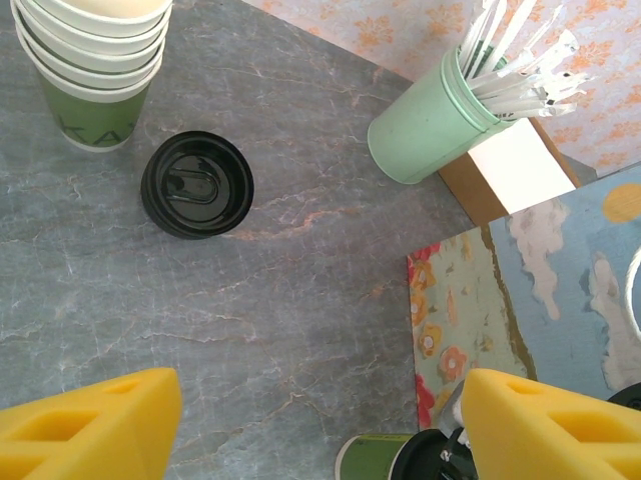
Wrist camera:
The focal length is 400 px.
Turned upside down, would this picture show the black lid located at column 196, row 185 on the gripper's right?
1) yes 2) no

1)

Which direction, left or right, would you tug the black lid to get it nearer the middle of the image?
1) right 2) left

1)

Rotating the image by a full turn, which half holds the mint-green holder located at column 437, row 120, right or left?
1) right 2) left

1)

